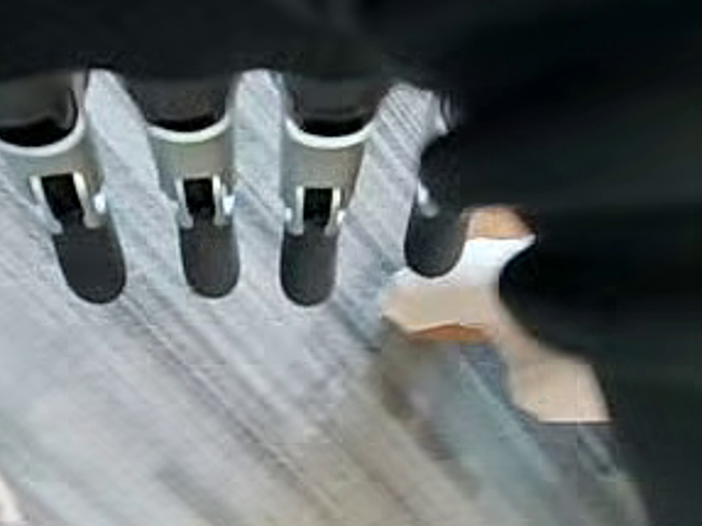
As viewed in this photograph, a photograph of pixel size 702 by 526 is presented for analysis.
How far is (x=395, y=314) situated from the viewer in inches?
23.38

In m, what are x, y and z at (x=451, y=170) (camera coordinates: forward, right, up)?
(0.074, 0.009, 0.009)

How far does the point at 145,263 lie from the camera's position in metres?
0.536

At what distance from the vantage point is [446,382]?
0.640m

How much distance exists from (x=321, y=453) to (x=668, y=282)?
55.8 cm

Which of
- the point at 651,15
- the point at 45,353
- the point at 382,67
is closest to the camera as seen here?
the point at 651,15

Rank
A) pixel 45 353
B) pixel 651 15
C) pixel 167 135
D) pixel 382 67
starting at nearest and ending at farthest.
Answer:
1. pixel 651 15
2. pixel 382 67
3. pixel 167 135
4. pixel 45 353

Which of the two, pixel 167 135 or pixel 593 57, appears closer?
pixel 593 57

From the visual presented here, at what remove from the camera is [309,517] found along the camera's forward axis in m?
0.597

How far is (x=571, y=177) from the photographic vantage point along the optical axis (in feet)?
0.212

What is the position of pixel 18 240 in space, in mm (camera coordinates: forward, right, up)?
(506, -237, 17)

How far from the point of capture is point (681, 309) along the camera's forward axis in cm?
6.6

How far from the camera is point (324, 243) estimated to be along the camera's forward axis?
184 millimetres

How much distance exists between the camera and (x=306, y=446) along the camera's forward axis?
59.5 centimetres

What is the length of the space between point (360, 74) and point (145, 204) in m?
0.466

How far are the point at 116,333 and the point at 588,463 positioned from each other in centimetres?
44.5

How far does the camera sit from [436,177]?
0.078 m

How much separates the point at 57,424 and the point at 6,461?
0.148ft

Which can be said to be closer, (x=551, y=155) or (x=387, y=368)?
(x=551, y=155)

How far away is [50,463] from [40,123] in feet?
1.528

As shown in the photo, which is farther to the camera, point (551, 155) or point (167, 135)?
point (167, 135)

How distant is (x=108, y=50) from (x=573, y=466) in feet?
2.244

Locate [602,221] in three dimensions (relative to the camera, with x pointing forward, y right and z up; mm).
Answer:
(69, 21, 3)
